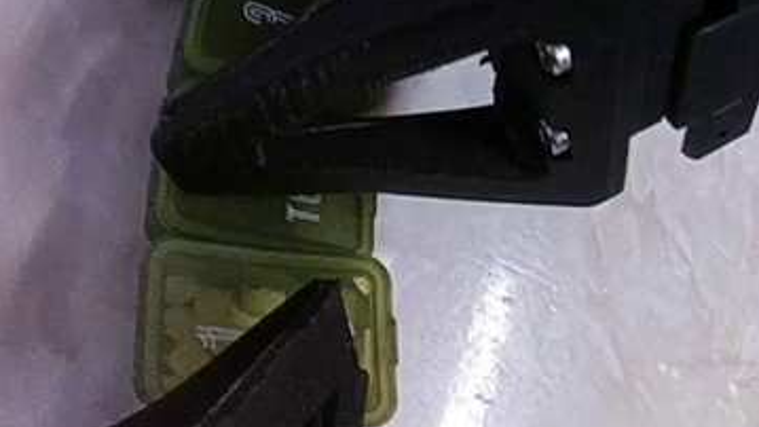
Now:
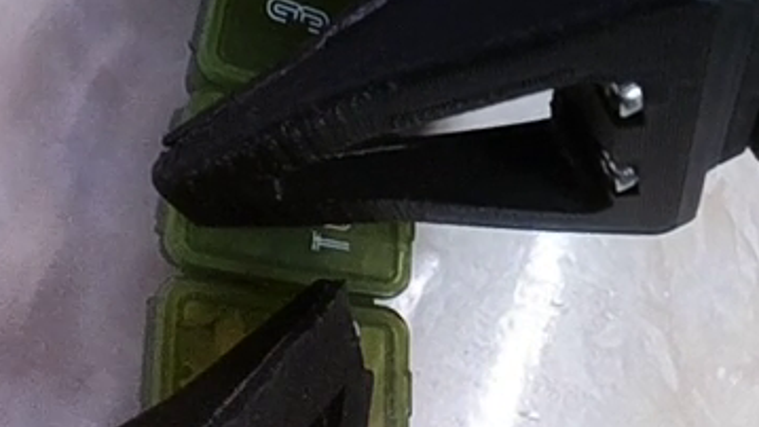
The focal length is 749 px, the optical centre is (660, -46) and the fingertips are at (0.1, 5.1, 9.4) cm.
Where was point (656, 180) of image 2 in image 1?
[586, 144]
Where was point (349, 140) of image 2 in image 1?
[327, 101]
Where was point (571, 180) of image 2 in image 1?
[514, 154]
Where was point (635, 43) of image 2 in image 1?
[563, 3]
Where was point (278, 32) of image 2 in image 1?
[254, 32]
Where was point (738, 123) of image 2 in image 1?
[653, 87]
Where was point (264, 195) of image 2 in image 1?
[249, 159]
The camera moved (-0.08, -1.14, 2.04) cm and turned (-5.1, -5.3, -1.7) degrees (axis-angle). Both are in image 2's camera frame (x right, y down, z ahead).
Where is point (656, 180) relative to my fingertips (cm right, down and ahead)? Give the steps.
Same point in image 1: (586, 144)
Lens distortion: small
With the camera's turn undone = (586, 144) rotated by (5.1, 5.3, 1.7) degrees = (652, 72)
Parallax in y = 72 − 180 = -108 px
Pixels from centre = 72 − (-46) = 118 px
Depth = (focal length × move down − pixels from centre × move ahead) / parallax = (749 × (-1.14) − 118 × 2.04) / (-108) = (-853.86 − 240.72) / (-108) = -1094.58 / (-108) = 10.1 cm
Right of the camera = (x − centre x) × depth / focal length = (656 − 660) × 10.1 / 749 = -0.1 cm
Down from the camera = (y − centre y) × depth / focal length = (180 − (-46)) × 10.1 / 749 = 3.0 cm
Offset = (right, down, depth) − fingertips = (-0.1, 3.0, 10.1) − (0.1, 5.1, 9.4) = (-0.2, -2.1, 0.7) cm
Between the fingers? no
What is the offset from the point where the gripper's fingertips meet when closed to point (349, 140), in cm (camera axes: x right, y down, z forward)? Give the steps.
Same point in image 1: (327, 101)
Lens distortion: large, but it mostly cancels out here
With the camera's turn undone = (327, 101) rotated by (5.1, 5.3, 1.7) degrees = (407, 20)
Parallax in y = 20 − 140 = -120 px
Pixels from centre = 20 − (-46) = 66 px
Depth = (focal length × move down − pixels from centre × move ahead) / parallax = (749 × (-1.14) − 66 × 2.04) / (-120) = (-853.86 − 134.64) / (-120) = -988.5 / (-120) = 8.2 cm
Right of the camera ≈ -3.7 cm
Down from the camera ≈ 2.2 cm
Offset = (right, down, depth) − fingertips = (-3.7, 2.2, 8.2) − (0.1, 5.1, 9.4) = (-3.8, -2.9, -1.2) cm
Between the fingers? no
